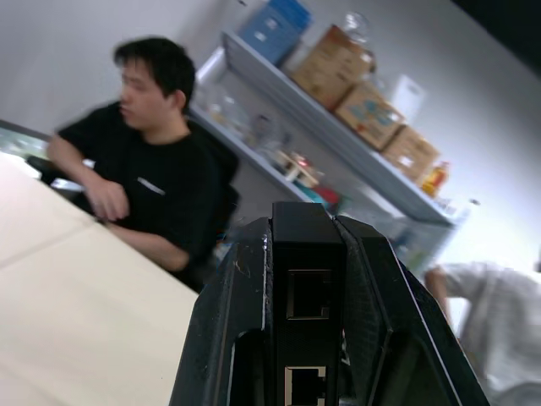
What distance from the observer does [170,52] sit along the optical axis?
2.925 feet

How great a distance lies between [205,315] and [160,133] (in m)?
0.963

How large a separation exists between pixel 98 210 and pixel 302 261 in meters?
0.889

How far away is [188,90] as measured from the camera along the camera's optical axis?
94.0 centimetres

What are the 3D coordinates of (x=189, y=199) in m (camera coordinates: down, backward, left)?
(-0.014, -0.967, 0.232)

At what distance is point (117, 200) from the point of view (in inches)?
33.96

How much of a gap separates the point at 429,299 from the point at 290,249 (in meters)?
0.031

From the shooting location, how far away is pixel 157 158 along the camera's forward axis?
95.6 centimetres

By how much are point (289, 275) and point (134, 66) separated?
3.097ft

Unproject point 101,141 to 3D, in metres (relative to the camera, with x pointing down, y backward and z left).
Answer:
(-0.185, -0.985, 0.502)

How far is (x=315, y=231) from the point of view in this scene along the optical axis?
86 mm

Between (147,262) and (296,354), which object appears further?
(147,262)

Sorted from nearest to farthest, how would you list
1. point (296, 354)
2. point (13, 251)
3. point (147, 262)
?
point (296, 354), point (13, 251), point (147, 262)

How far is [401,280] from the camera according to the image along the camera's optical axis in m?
0.066

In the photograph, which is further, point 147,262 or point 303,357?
point 147,262

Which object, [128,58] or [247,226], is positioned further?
[128,58]

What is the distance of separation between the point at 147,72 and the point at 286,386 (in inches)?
36.89

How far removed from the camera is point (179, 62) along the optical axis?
90.9cm

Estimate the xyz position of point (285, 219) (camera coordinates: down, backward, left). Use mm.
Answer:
(4, -94, -4)

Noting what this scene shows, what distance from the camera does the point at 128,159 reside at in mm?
953

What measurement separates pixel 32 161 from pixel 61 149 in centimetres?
8.8

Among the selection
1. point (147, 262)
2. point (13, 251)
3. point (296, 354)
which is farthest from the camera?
point (147, 262)

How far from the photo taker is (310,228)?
87 mm
